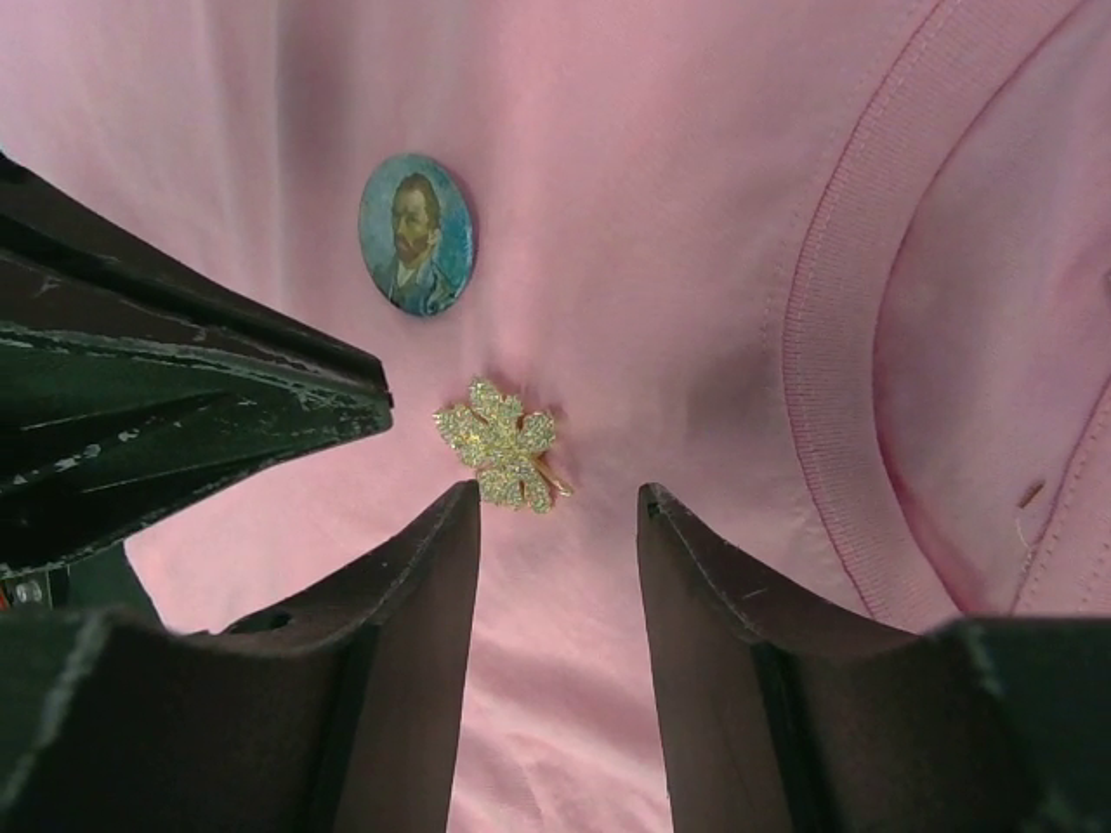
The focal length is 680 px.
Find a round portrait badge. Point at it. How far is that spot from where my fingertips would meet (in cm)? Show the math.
Where the fingertips would meet: pixel (557, 497), depth ~ 14.9 cm
Round portrait badge: pixel (414, 217), depth ~ 17.8 cm
Forward = object depth - fingertip depth = 17.8 - 14.9 = 2.9 cm
Right of the fingertips ~ -3.8 cm
Down from the fingertips ~ -7.0 cm
Total distance = sqrt(forward**2 + right**2 + down**2) = sqrt(2.9**2 + (-3.8)**2 + (-7.0)**2) = 8.5 cm
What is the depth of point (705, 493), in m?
0.153
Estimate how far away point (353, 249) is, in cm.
19.7
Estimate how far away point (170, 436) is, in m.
0.131
